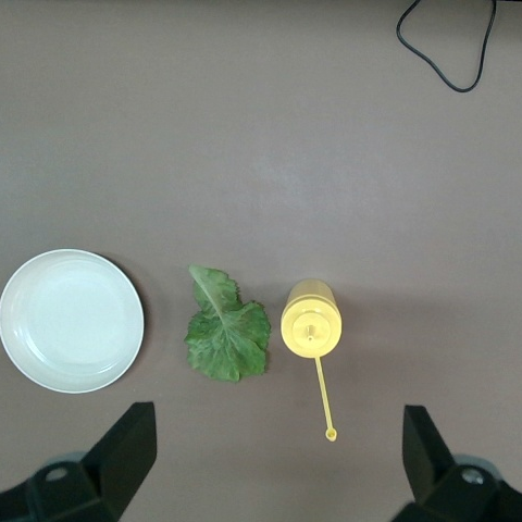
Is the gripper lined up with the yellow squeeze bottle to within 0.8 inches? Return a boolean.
false

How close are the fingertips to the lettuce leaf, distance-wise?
16.6 inches

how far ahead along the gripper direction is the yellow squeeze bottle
9.7 inches

